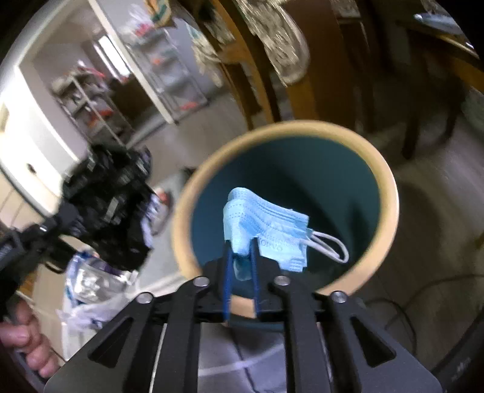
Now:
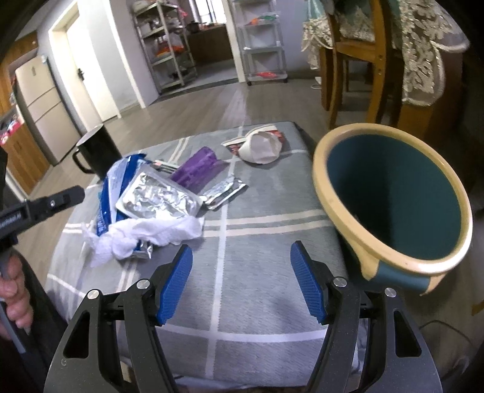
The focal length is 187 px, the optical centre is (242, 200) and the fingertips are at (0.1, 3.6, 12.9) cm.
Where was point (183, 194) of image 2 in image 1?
[109, 279]
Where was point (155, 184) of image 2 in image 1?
[91, 276]
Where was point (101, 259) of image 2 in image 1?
[74, 333]
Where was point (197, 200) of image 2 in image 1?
[120, 280]
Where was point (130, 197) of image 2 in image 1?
[80, 288]
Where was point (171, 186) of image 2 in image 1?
[101, 274]
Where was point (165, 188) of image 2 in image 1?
[98, 278]
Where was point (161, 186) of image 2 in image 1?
[95, 277]
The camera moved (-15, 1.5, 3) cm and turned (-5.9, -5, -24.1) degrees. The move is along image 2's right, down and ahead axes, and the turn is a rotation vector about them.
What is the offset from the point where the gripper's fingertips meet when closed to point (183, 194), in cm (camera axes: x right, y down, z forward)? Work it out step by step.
Same point in image 1: (109, 279)
Lens distortion: too large to triangulate
Depth by eye ≈ 21.8 cm
Right of the camera ≈ -7.2 cm
Down from the camera ≈ -0.7 cm
Offset = (right, down, depth) - fingertips = (-7.2, -0.7, 21.8) - (0.1, 3.6, 12.9) = (-7.3, -4.3, 8.9) cm
If I closed now, would that point be between the fingertips? no
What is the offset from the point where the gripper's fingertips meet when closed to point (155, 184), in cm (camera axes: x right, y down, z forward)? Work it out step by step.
Same point in image 1: (91, 276)
Lens distortion: too large to triangulate
Depth by eye ≈ 21.0 cm
Right of the camera ≈ -10.6 cm
Down from the camera ≈ -1.9 cm
Offset = (right, down, depth) - fingertips = (-10.6, -1.9, 21.0) - (0.1, 3.6, 12.9) = (-10.7, -5.5, 8.1) cm
If I closed now, would that point be between the fingertips? no
